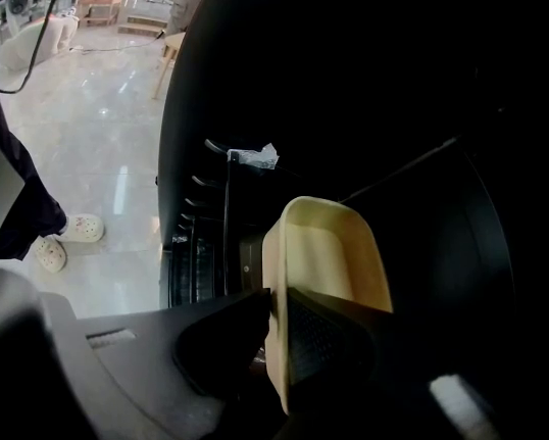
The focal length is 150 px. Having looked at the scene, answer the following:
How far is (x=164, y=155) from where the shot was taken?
14.8 centimetres

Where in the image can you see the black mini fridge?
(393, 111)

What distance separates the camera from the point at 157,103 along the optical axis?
0.734 meters

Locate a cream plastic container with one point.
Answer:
[327,258]

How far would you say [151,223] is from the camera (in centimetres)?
57.1

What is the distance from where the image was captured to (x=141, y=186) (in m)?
0.589

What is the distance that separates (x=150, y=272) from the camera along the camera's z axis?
51.7 centimetres

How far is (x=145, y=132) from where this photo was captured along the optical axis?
0.657 m

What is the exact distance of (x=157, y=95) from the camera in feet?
2.434

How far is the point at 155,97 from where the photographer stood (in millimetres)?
731
